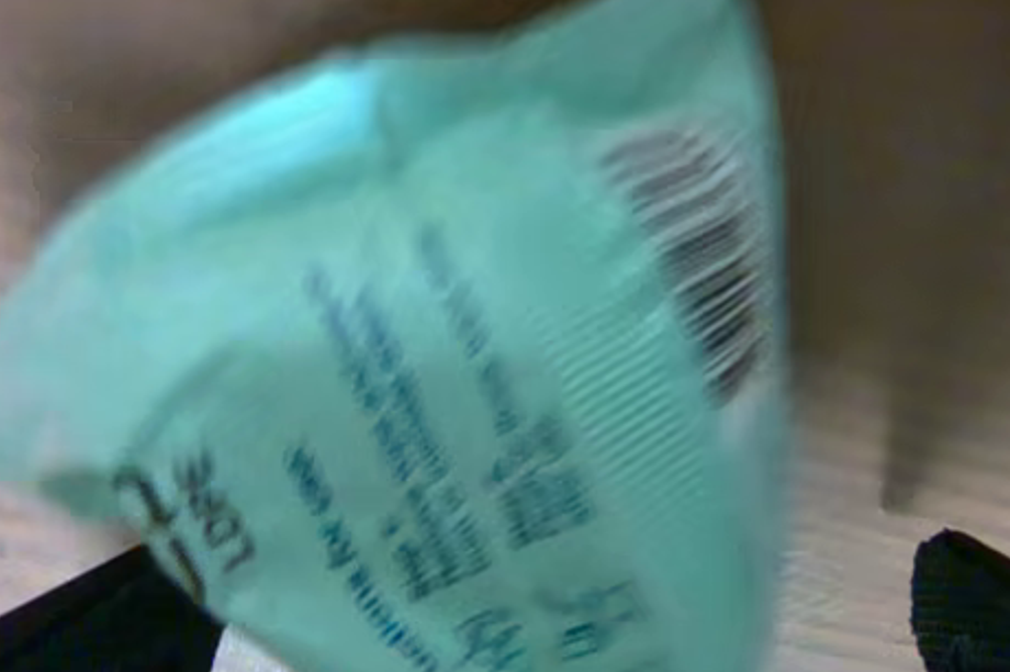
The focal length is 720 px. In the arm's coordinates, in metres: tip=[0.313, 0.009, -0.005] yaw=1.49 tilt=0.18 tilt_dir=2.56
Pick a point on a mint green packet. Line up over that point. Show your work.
Mint green packet: pixel (378, 354)
Going straight down, the gripper lands at: (554, 517)
Offset right in the picture ≈ -0.016 m
Offset up in the picture ≈ 0.043 m
Picture right, in the arm's axes = (cos(yaw), sin(yaw)) = (cos(1.49), sin(1.49)) = (0.081, 0.997)
Picture up, in the arm's axes = (-sin(yaw), cos(yaw)) = (-0.997, 0.081)
Move = offset right * picture right + offset up * picture up = -0.016 * (0.081, 0.997) + 0.043 * (-0.997, 0.081) = (-0.044, -0.012) m
Goal = tip + move = (0.313, 0.009) + (-0.044, -0.012) = (0.269, -0.003) m
Length of the move = sqrt((-0.044)^2 + (-0.012)^2) = 0.046 m
Lined up before the move (within 0.02 m)? 0.046 >= 0.02, so no
